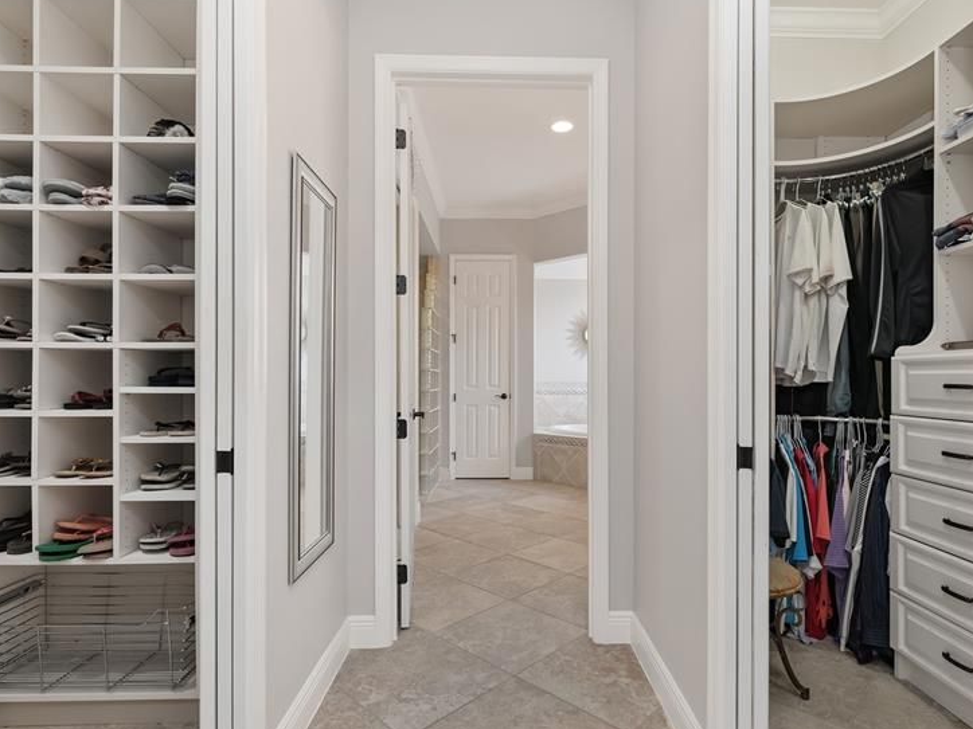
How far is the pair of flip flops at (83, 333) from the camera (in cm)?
186.9
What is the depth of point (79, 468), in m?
1.888
